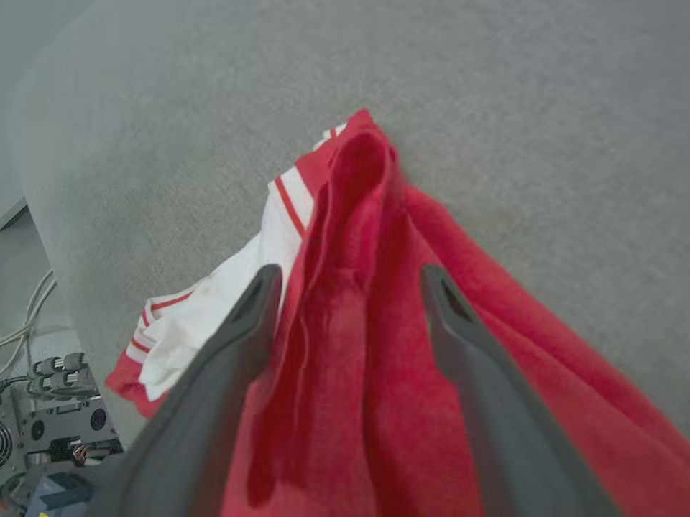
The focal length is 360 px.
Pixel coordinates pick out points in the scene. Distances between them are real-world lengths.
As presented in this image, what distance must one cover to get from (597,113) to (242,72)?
0.719 ft

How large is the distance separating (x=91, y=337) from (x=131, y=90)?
19.5 centimetres

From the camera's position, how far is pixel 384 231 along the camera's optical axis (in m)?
0.154

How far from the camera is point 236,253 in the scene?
0.195 m

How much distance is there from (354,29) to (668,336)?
0.240 metres

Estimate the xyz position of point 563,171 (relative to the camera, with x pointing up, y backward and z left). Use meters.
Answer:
(0.040, -0.159, -0.101)

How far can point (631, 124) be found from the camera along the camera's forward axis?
0.524ft

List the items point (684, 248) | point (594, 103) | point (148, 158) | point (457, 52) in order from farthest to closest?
1. point (148, 158)
2. point (457, 52)
3. point (594, 103)
4. point (684, 248)

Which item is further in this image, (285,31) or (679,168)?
(285,31)

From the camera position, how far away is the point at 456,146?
178mm

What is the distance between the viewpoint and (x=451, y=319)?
85 millimetres

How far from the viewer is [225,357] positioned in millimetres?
75

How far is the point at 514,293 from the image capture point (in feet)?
0.475

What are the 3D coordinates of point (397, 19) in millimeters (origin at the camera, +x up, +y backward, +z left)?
(157, -225, -34)

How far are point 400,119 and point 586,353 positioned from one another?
14.3cm

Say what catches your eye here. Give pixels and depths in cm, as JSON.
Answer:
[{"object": "garment", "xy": [464, 245], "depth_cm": 15.7}]

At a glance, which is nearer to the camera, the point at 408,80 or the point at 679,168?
the point at 679,168

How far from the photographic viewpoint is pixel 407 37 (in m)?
0.216
